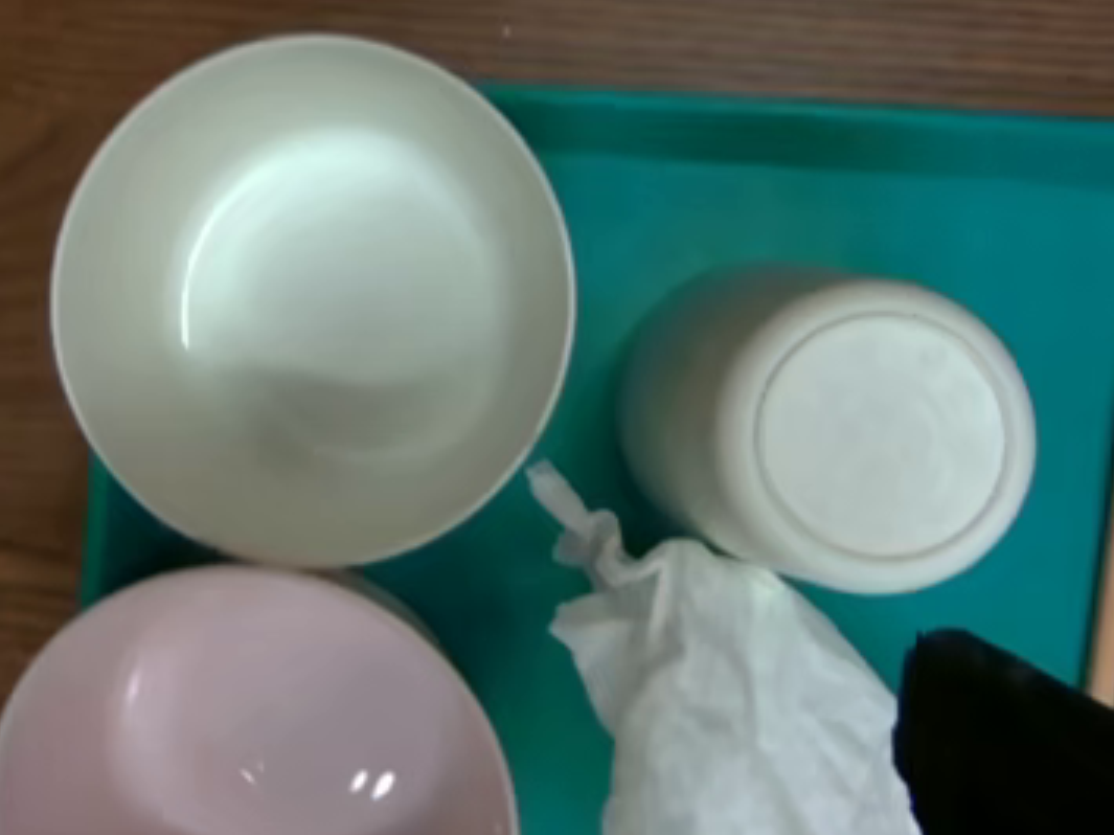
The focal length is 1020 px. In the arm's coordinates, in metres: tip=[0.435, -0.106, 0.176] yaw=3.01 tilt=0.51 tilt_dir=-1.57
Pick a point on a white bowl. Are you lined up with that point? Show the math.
White bowl: pixel (312, 271)
Going straight down, the gripper lands at: (457, 491)
Gap right in the picture ≈ -0.040 m
Gap up in the picture ≈ 0.052 m
Picture right, in the arm's axes = (cos(yaw), sin(yaw)) = (cos(3.01), sin(3.01)) = (-0.991, 0.131)
Picture up, in the arm's axes = (-sin(yaw), cos(yaw)) = (-0.131, -0.991)
Move = gap right * picture right + gap up * picture up = -0.040 * (-0.991, 0.131) + 0.052 * (-0.131, -0.991) = (0.033, -0.057) m
Target = tip + move = (0.435, -0.106) + (0.033, -0.057) = (0.468, -0.163) m
Length of the move = sqrt(0.033^2 + (-0.057)^2) = 0.066 m
Lined up (within 0.02 m)? 0.066 >= 0.02, so no
